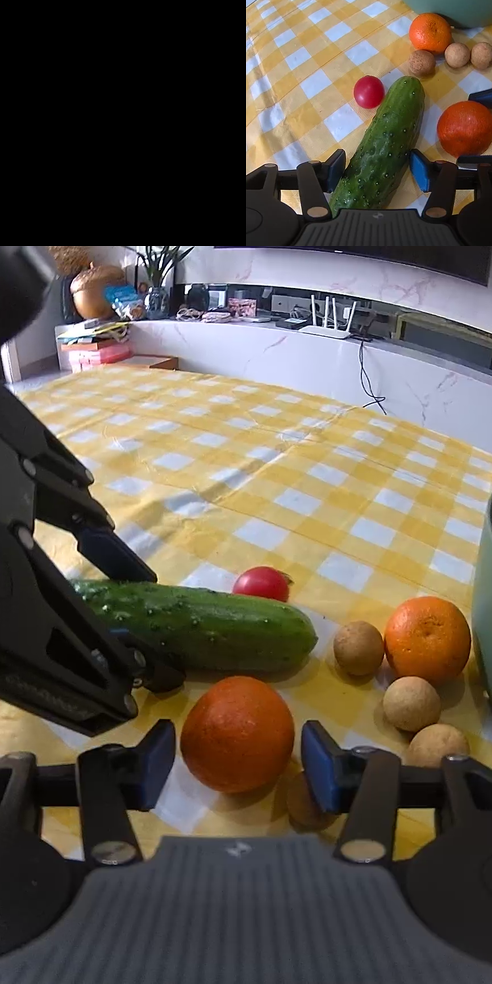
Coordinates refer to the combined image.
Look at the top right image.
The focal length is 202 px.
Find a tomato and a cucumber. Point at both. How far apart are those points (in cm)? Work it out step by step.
Tomato: at (369, 92), depth ≈ 17.5 cm
Cucumber: at (382, 155), depth ≈ 13.3 cm
Difference in the image plane ≈ 4.6 cm
Depth difference = 17.5 - 13.3 = 4.2 cm
Distance = √(difference in the image plane² + depth difference²) = √(4.6² + 4.2²) = 6.2 cm
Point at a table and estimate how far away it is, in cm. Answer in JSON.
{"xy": [274, 66], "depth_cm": 23.8}
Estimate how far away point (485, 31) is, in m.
0.215
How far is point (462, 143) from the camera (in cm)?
13.5
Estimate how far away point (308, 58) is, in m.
0.232
